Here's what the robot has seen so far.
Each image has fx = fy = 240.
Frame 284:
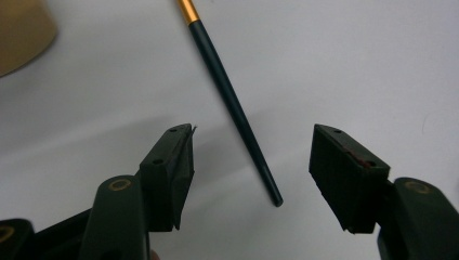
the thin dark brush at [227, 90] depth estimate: 4.9 inches
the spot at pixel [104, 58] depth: 4.5 inches
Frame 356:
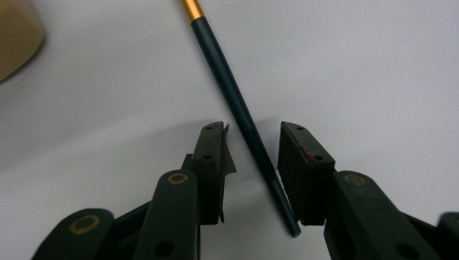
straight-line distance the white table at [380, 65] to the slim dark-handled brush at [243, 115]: 2.8 inches
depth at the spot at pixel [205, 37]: 4.0 inches
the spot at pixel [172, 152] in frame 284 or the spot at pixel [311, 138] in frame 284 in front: The spot at pixel [172, 152] in frame 284
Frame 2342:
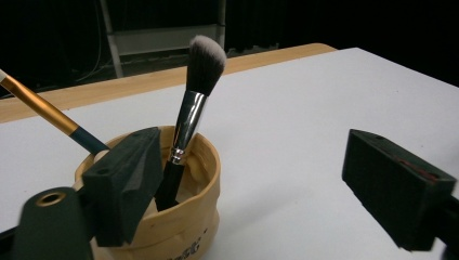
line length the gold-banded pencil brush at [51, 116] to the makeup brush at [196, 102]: 3.0 inches
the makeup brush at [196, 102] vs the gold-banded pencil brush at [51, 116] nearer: The gold-banded pencil brush
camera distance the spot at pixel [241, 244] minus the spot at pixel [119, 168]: 4.4 inches
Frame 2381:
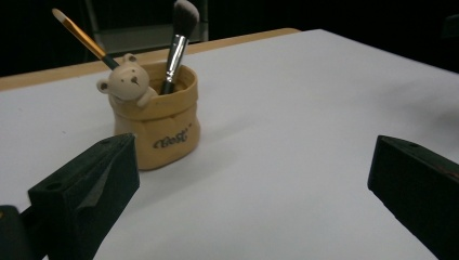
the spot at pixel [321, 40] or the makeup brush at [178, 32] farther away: The spot at pixel [321, 40]
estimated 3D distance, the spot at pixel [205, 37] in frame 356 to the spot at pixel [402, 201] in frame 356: 4.8 inches
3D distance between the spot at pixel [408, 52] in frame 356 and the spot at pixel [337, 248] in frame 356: 4.2 inches
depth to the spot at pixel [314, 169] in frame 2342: 9.5 inches
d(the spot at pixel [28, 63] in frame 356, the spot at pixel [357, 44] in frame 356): 5.8 inches
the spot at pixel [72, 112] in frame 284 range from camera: 4.4 inches
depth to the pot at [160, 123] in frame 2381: 7.7 inches
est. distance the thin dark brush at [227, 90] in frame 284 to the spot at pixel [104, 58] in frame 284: 2.5 inches
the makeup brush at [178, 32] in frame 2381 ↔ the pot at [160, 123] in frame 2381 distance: 3.6 inches
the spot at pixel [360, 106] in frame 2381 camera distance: 13.3 inches
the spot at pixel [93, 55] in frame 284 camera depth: 4.5 inches
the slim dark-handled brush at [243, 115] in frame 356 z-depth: 4.1 inches
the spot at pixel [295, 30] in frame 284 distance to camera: 5.4 inches
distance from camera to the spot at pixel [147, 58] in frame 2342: 68.0 inches
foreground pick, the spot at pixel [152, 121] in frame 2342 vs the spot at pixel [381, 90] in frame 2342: The spot at pixel [152, 121] in frame 2342
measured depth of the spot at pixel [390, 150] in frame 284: 5.8 inches
